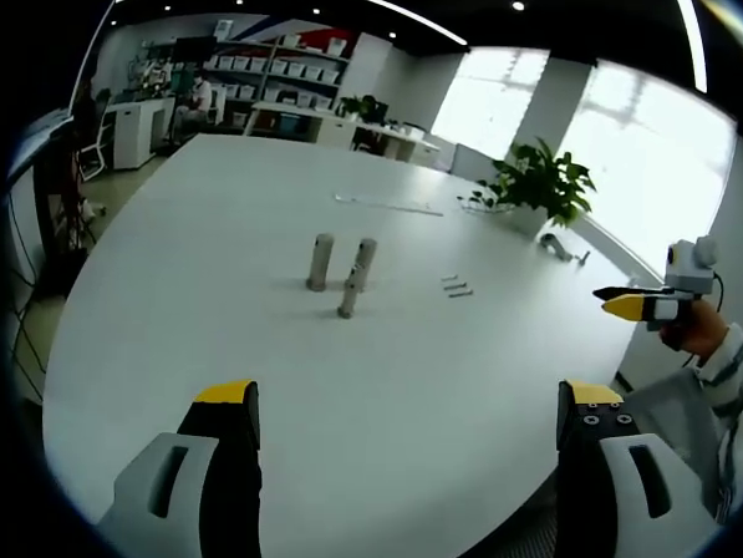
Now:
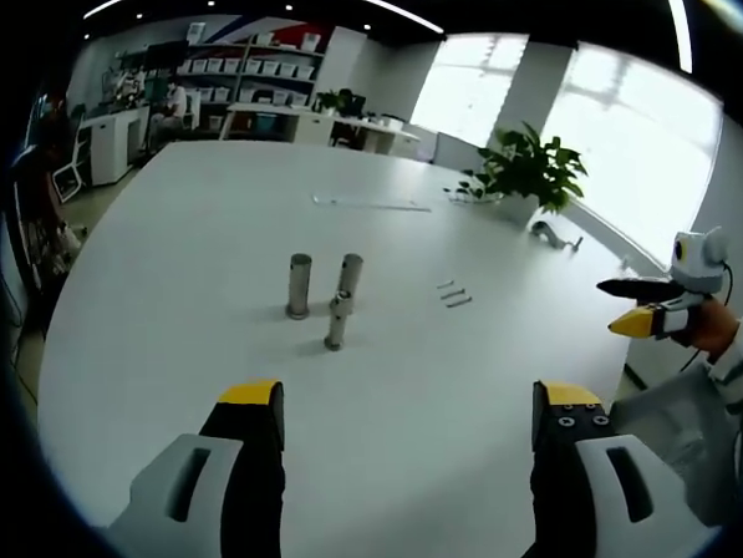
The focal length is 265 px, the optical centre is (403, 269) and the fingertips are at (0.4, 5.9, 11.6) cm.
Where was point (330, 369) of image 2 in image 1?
[341, 336]
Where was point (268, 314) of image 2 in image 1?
[288, 285]
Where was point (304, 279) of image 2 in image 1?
[325, 257]
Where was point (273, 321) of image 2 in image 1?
[293, 291]
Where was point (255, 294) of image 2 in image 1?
[279, 268]
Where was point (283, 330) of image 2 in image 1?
[302, 299]
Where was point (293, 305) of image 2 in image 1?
[312, 279]
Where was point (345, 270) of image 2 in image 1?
[361, 251]
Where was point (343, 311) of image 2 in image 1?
[355, 283]
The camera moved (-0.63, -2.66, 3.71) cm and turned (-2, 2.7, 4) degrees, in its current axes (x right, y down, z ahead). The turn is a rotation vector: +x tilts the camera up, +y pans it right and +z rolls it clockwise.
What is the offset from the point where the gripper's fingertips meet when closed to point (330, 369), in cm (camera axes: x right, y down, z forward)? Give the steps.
Match in image 1: (341, 336)
Lens distortion: too large to triangulate
Estimated depth ≈ 21.5 cm
Right of the camera ≈ -6.5 cm
Down from the camera ≈ 8.8 cm
Offset = (right, down, depth) − fingertips = (-6.5, 8.8, 21.5) − (0.4, 5.9, 11.6) = (-6.9, 2.9, 9.9) cm
Between the fingers? no
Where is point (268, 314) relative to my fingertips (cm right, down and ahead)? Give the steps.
Match in image 1: (288, 285)
Lens distortion: too large to triangulate
Estimated depth ≈ 23.7 cm
Right of the camera ≈ -13.6 cm
Down from the camera ≈ 4.5 cm
Offset = (right, down, depth) − fingertips = (-13.6, 4.5, 23.7) − (0.4, 5.9, 11.6) = (-14.0, -1.4, 12.1) cm
Between the fingers? no
